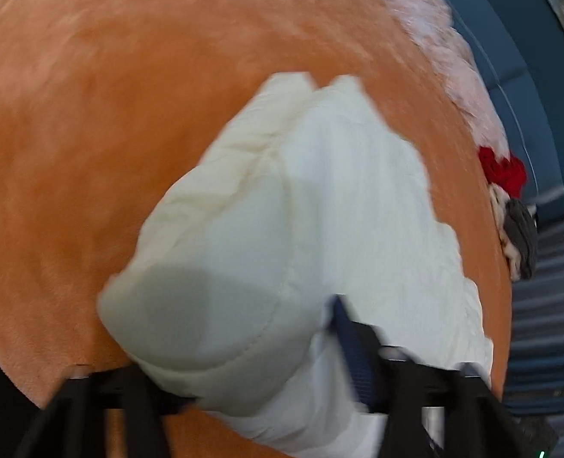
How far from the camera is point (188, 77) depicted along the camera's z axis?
16.3 cm

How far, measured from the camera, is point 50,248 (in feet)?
0.302

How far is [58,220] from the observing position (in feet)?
0.318

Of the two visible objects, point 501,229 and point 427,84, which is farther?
point 501,229

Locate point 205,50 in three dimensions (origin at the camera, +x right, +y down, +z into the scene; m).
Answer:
(-0.062, -0.148, 0.178)

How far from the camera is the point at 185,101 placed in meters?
0.158

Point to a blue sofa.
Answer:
(511, 57)

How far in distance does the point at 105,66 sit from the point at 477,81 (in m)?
1.570

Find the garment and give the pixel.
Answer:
(296,207)

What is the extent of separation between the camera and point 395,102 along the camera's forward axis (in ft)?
1.330

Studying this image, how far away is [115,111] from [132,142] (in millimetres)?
25

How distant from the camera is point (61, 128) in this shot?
102 mm

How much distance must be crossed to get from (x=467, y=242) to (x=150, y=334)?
0.619m

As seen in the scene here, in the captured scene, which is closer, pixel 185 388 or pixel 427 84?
pixel 185 388

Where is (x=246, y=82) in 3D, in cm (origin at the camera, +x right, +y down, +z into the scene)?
(-2.9, -12.2, 19.7)

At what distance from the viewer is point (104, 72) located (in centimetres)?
12.3

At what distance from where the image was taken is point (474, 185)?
2.361 ft

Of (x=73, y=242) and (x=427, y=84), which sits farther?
(x=427, y=84)

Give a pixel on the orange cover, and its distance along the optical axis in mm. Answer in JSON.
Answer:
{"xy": [102, 121], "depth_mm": 120}

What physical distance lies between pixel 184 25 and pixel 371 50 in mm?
415
